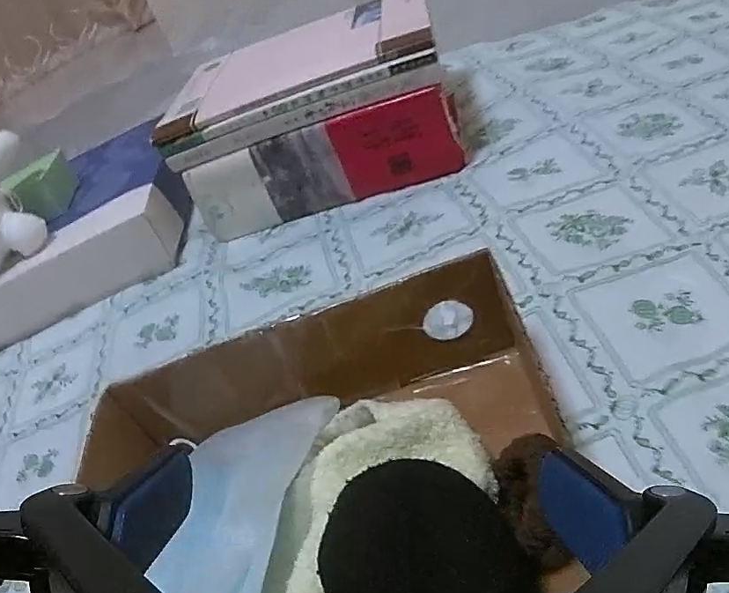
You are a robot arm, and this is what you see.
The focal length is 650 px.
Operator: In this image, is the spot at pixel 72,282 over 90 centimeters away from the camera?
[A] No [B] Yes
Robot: A
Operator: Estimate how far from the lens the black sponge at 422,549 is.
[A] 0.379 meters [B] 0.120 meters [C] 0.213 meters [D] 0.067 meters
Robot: C
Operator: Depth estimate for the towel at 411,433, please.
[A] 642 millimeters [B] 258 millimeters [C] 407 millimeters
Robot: B
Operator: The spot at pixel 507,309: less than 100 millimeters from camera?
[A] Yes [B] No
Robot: B
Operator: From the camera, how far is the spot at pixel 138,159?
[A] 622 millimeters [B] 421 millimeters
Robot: A
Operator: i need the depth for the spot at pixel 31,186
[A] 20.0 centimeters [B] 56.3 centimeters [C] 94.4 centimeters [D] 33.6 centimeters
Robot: B
